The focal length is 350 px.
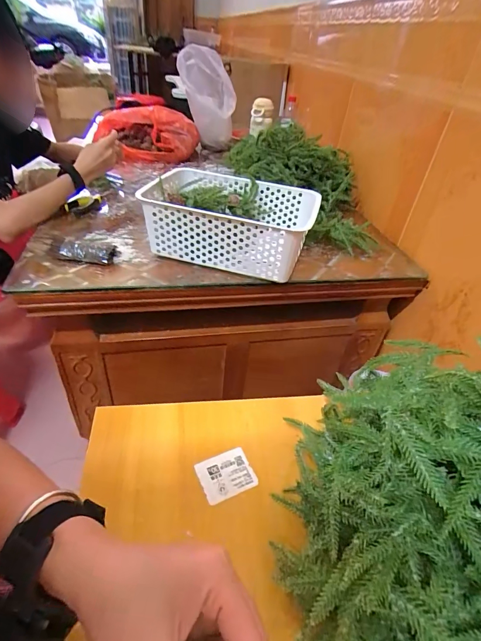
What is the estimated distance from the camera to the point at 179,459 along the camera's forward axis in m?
0.401

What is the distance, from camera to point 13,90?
76.3 cm

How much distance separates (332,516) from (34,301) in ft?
1.814

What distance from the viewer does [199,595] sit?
175 mm

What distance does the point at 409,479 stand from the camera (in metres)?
0.270

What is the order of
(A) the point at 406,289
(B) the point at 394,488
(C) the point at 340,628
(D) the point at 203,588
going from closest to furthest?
(D) the point at 203,588
(C) the point at 340,628
(B) the point at 394,488
(A) the point at 406,289

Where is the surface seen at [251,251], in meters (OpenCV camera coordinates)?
(0.020, -0.120, 0.620)

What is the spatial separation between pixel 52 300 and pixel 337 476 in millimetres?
522

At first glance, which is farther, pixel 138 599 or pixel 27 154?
pixel 27 154

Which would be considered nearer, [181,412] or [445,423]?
[445,423]

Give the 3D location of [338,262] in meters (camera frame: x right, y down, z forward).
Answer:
(0.206, -0.121, 0.744)

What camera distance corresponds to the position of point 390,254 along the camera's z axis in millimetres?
816

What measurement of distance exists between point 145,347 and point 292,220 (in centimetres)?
41.7

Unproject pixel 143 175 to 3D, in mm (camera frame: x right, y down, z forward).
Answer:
(-305, -453, 1108)

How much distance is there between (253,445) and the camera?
1.370 ft

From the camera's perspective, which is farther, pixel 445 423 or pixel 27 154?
pixel 27 154

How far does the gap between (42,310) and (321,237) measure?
0.583 metres

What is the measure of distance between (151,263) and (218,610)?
580mm

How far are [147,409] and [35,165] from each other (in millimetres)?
1948

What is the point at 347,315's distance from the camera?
0.826 metres

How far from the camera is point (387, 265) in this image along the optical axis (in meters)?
0.765

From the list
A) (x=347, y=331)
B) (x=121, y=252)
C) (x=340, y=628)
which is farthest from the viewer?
(x=347, y=331)

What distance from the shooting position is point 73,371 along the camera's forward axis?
2.451ft
